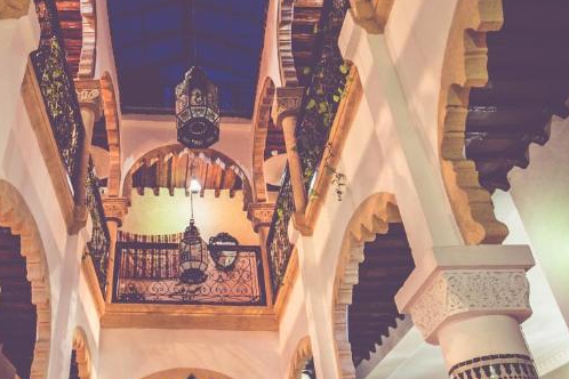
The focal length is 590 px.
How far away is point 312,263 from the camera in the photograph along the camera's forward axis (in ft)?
22.8

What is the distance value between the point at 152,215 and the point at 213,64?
3.62 m

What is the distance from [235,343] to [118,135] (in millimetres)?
4184

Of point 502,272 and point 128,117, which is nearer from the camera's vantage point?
point 502,272

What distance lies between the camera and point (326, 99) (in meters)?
6.30

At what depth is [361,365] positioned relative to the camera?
1029cm

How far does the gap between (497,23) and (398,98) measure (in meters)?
0.94

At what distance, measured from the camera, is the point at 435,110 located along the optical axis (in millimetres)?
3938

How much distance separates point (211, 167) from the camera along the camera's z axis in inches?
508

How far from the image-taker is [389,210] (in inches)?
198

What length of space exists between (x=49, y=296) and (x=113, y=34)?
759 cm

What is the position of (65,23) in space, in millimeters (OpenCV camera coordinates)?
(-3498, -2667, 9096)

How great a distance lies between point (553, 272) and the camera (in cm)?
600

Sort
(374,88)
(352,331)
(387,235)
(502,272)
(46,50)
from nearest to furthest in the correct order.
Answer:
(502,272), (374,88), (46,50), (387,235), (352,331)

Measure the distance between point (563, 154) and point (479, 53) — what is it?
2.57 metres

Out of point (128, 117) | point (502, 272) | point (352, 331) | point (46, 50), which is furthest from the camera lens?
point (128, 117)

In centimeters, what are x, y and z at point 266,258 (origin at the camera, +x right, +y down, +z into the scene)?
(-34, 115, 1000)

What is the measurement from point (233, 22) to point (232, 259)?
5163 millimetres

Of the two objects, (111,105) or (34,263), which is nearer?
(34,263)

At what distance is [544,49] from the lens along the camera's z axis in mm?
5166

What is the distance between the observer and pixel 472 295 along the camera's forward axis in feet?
11.4

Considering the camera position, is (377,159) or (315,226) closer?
(377,159)

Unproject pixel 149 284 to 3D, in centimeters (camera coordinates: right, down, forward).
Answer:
(-230, 161, 979)
